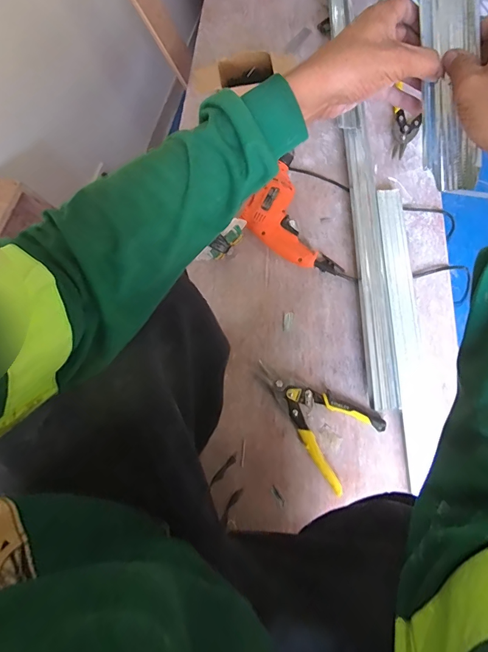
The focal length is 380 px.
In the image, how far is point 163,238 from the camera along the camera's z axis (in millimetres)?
315

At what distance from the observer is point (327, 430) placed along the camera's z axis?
28.46 inches

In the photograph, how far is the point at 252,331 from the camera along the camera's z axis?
0.758 metres

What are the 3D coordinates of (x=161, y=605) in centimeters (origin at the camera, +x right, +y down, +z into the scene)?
(-4.4, 15.2, 27.7)

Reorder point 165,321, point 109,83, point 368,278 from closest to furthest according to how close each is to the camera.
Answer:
point 165,321, point 368,278, point 109,83

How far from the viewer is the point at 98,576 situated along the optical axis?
0.268 metres

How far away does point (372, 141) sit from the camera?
30.16 inches

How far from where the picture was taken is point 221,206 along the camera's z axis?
1.077ft

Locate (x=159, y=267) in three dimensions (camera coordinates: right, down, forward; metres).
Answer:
(-0.072, -0.056, 0.340)

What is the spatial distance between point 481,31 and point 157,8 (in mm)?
961

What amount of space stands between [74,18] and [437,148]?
4.342 ft

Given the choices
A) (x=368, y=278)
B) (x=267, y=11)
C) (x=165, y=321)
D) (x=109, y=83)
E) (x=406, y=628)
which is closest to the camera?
(x=406, y=628)

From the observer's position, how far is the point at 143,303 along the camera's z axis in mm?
363

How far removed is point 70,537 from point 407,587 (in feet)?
0.749

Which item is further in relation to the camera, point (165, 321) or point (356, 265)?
point (356, 265)

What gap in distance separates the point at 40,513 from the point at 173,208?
229 millimetres

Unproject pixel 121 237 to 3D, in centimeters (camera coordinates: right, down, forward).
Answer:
(-9.4, -7.3, 30.1)

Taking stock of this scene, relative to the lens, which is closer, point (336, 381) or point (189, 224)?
point (189, 224)

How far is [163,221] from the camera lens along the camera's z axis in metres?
0.306

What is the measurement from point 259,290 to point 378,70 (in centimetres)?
53.8

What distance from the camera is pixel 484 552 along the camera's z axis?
25.6cm

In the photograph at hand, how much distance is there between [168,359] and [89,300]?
0.127 m

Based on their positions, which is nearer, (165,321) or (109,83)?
(165,321)
